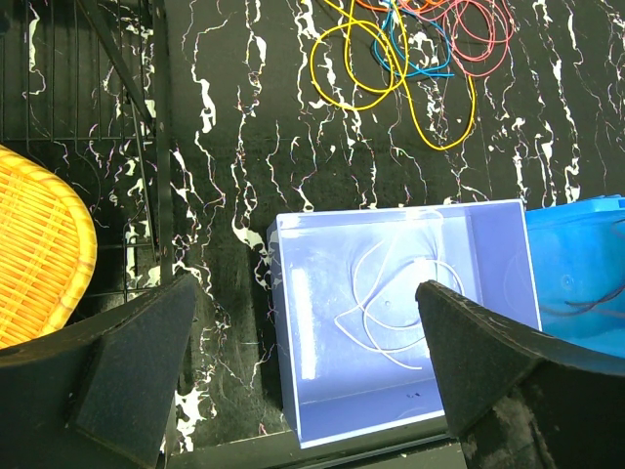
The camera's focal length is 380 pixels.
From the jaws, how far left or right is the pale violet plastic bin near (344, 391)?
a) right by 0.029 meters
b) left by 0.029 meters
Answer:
a) right by 0.029 meters
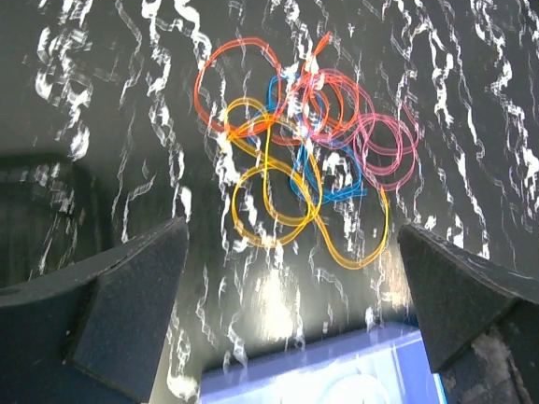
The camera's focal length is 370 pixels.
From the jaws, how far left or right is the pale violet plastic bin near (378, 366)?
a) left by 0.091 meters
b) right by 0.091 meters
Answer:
b) right by 0.091 meters
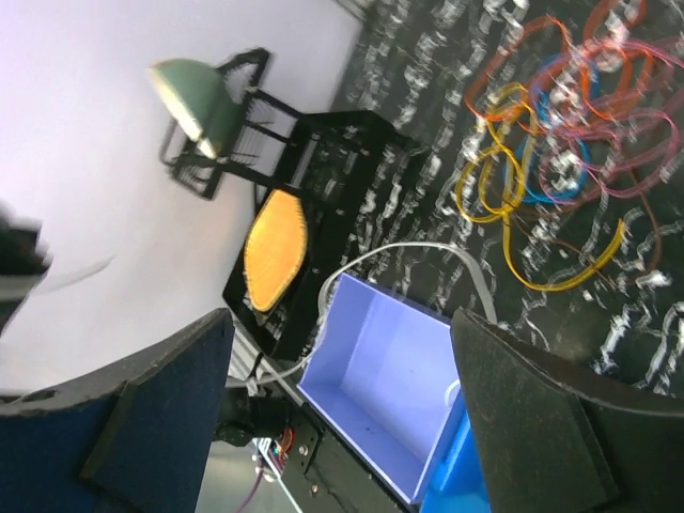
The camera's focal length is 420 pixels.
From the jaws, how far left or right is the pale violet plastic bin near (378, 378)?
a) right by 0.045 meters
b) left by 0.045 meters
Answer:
a) right by 0.045 meters
